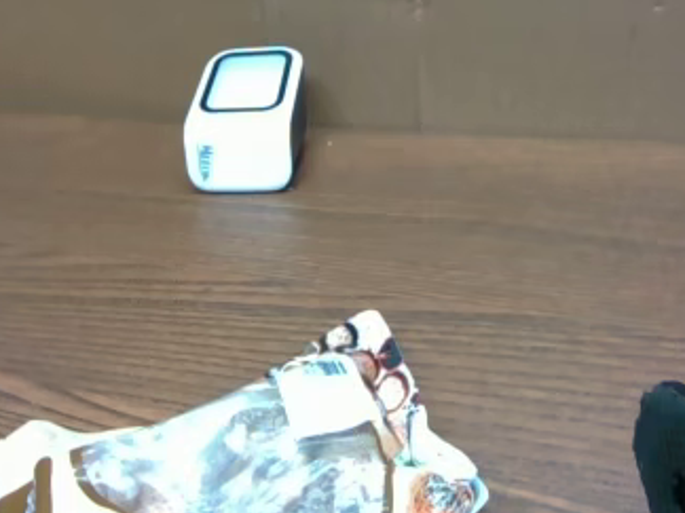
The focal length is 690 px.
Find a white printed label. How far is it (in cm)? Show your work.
Pixel: (326, 395)
Opposite edges: (286, 407), (365, 382)
Apparent span = √((365 − 286)² + (407 − 382)²) = 83 px
Actual span ≈ 3.7 cm
Depth = focal length × actual span ÷ apparent span = 690 × 3.7 ÷ 83 = 30.8 cm
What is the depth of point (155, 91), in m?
0.759
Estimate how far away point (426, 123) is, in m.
0.649
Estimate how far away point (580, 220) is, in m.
0.475
